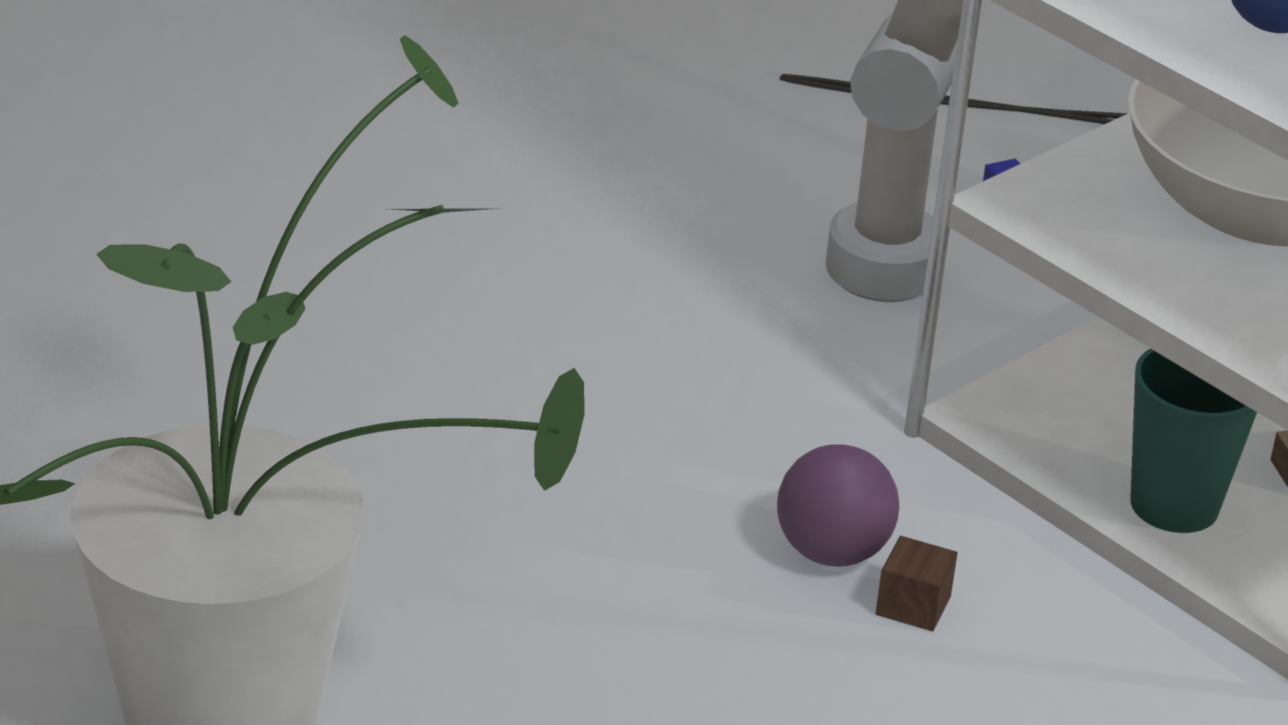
At what distance from the camera does the ball at (x=838, y=505) appear? 1.69 m
Camera distance of the block at (x=916, y=583)? 1.68 m
I'm trying to tell which is farther from the camera, point (x=679, y=188) or the cup at (x=1182, y=445). point (x=679, y=188)
Estimate depth: point (x=882, y=114). 1.88 m
I want to know how far point (x=397, y=695) is from the camera. 1.62 m
Which has the lower depth value, point (x=1118, y=96) or point (x=1254, y=558)? point (x=1254, y=558)
How far from the camera would you say point (x=1210, y=510) is? 1.74 m
